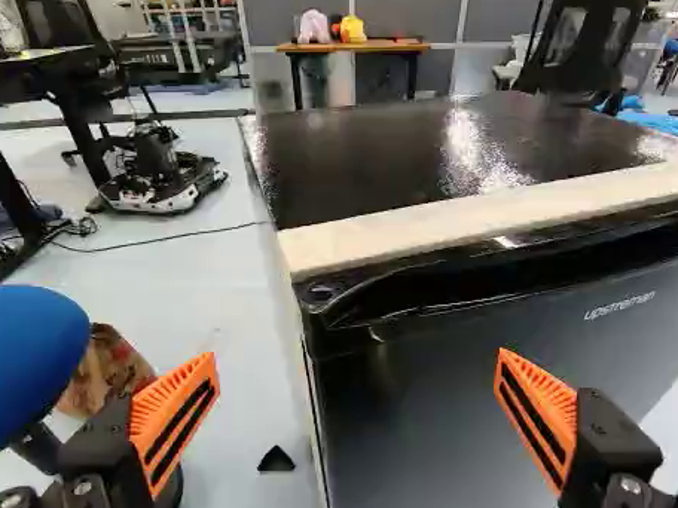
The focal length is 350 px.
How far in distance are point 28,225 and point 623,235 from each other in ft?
6.891

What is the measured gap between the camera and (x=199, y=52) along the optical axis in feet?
15.563

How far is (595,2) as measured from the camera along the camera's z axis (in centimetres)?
138.8

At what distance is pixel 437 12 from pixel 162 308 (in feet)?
9.150

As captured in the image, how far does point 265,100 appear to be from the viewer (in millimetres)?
3228

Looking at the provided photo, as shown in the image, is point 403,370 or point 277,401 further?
point 277,401

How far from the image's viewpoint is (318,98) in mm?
3150

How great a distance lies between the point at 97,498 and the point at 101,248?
1.919 meters

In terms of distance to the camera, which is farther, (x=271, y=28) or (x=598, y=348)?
(x=271, y=28)

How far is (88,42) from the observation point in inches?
75.56

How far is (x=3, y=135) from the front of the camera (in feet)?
11.450

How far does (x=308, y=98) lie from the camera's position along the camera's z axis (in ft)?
10.313

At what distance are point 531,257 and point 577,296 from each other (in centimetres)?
4.9

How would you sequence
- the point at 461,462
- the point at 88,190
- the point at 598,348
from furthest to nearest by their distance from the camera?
the point at 88,190
the point at 461,462
the point at 598,348

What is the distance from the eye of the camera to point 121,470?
0.109 meters

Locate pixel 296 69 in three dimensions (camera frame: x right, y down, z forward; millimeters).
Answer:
(-298, -1305, 2647)

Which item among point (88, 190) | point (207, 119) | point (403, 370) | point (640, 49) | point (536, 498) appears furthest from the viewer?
point (207, 119)

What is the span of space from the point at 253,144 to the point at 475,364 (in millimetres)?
302

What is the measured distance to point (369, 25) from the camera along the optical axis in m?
2.771

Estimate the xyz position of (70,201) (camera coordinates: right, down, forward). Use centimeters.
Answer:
(-158.5, -30.6, 218.2)

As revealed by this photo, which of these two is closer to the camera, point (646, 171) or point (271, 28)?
point (646, 171)

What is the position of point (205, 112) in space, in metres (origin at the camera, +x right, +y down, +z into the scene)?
(-1.423, -1.510, 4.001)

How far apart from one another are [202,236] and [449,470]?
5.472 ft
